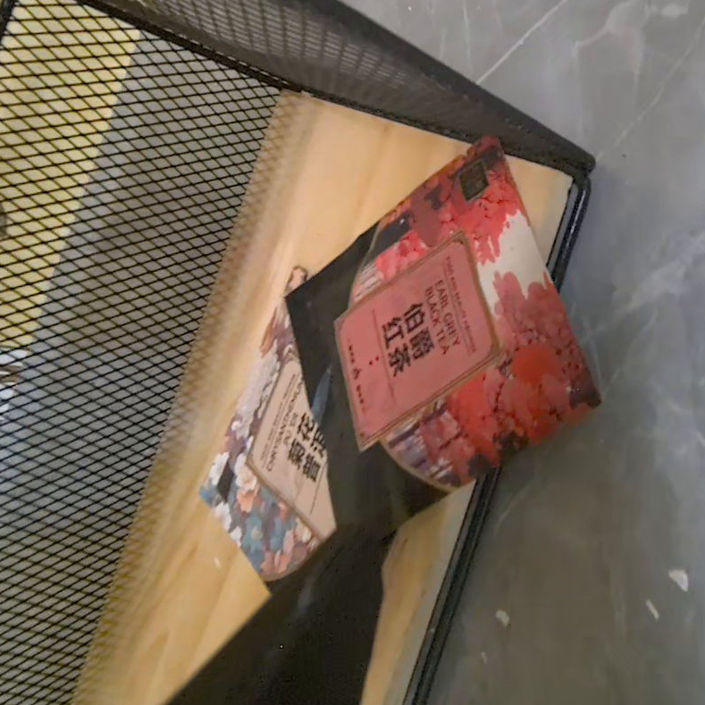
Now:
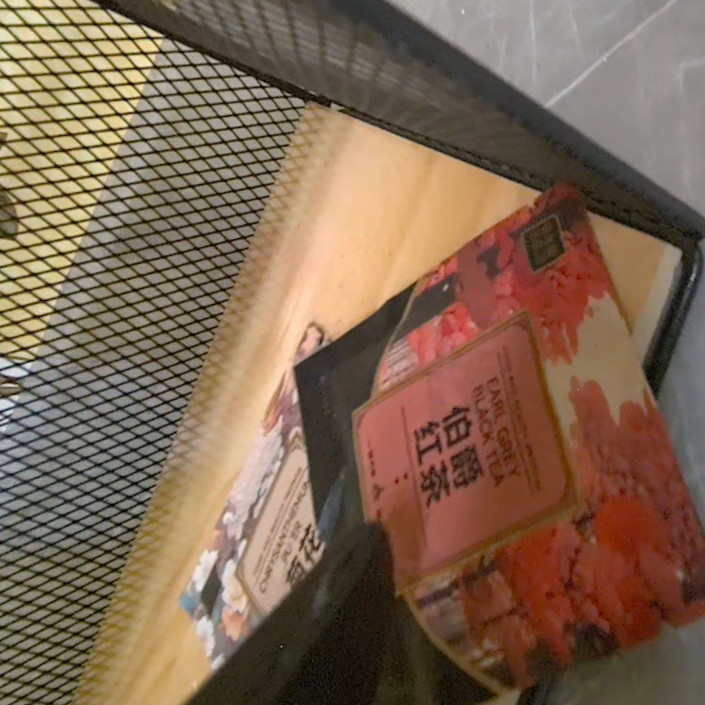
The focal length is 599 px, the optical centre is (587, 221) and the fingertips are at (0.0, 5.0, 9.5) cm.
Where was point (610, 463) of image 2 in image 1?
[522, 324]
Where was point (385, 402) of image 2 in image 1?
[359, 309]
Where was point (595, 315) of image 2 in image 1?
[511, 227]
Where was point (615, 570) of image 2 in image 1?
[525, 394]
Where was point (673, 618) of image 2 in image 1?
[564, 419]
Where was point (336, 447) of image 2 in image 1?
[322, 351]
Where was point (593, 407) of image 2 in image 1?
[510, 289]
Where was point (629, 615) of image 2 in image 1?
[535, 421]
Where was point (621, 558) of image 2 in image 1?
[529, 385]
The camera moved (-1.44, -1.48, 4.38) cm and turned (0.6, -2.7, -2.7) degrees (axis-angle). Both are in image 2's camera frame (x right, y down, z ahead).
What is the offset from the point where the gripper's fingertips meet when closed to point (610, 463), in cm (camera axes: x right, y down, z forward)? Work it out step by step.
Same point in image 1: (522, 324)
Lens distortion: small
Without the rotation = (522, 324) rotated by (-0.6, 2.7, 2.7) degrees = (545, 328)
Disparity in y = 328 - 463 = -135 px
Pixels from centre = 328 - 221 = 107 px
Depth = (focal length · move down - pixels from centre · move ahead) / disparity = (599 · (-1.48) - 107 · 4.38) / (-135) = (-886.52 - 468.66) / (-135) = -1355.18 / (-135) = 10.0 cm
Right of the camera ≈ 0.4 cm
Down from the camera ≈ 3.8 cm
From the fingertips = (right, down, depth) - fingertips = (0.4, 3.8, 10.0) - (0.0, 5.0, 9.5) = (0.4, -1.2, 0.5) cm
Is that point where the fingertips would close? maybe
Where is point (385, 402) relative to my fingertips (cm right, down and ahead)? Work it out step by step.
Same point in image 1: (359, 309)
Lens distortion: small
Without the rotation = (359, 309) rotated by (-0.6, 2.7, 2.7) degrees = (387, 304)
Disparity in y = 304 - 402 = -98 px
Pixels from centre = 304 - 221 = 83 px
Depth = (focal length · move down - pixels from centre · move ahead) / disparity = (599 · (-1.48) - 83 · 4.38) / (-98) = (-886.52 - 363.54) / (-98) = -1250.06 / (-98) = 12.8 cm
Right of the camera ≈ -4.3 cm
Down from the camera ≈ 3.6 cm
From the fingertips = (right, down, depth) - fingertips = (-4.3, 3.6, 12.8) - (0.0, 5.0, 9.5) = (-4.3, -1.4, 3.3) cm
Is that point where the fingertips would close? no
